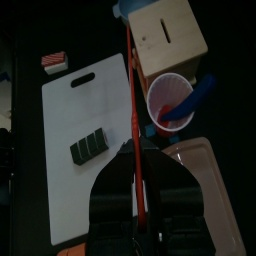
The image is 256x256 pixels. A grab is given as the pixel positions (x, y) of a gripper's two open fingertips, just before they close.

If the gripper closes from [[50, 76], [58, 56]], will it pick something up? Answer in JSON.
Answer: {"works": true}

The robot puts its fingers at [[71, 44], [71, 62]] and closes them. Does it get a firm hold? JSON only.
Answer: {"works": false, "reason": "slips"}

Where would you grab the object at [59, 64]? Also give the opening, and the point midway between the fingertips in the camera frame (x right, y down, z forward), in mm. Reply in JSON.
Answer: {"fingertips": [[44, 72], [68, 54]], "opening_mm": 90, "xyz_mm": [-245, -165, 523]}

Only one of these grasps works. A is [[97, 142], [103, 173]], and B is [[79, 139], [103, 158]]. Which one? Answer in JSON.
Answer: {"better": "B", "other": "finger_hits_object"}

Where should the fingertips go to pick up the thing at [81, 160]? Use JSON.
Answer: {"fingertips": [[78, 137], [99, 163]]}

